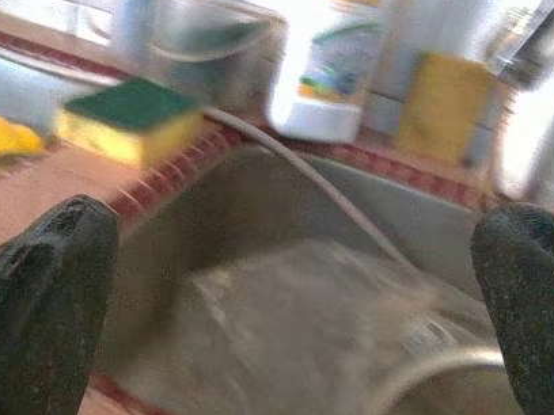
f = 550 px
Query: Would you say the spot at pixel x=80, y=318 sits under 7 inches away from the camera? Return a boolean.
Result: true
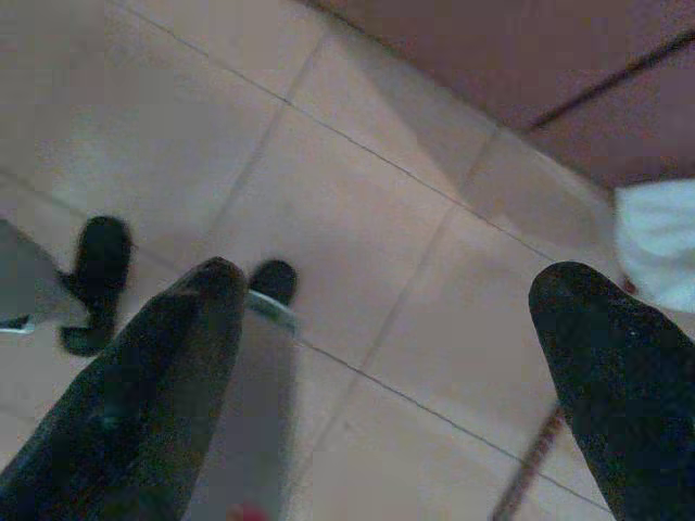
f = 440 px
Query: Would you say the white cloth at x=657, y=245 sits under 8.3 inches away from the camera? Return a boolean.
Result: false
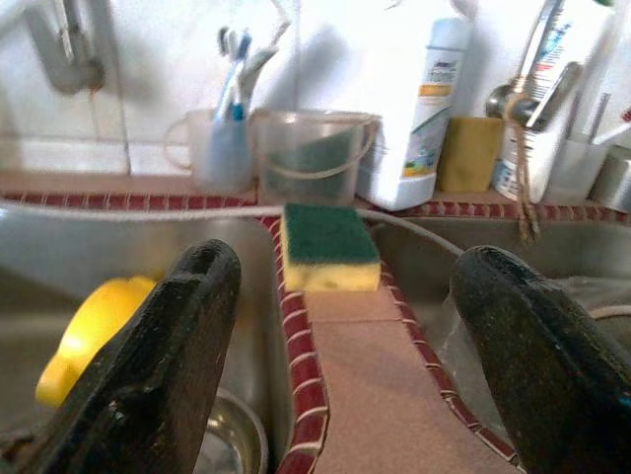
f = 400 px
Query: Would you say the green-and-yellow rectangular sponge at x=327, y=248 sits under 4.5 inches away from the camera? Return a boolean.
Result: false
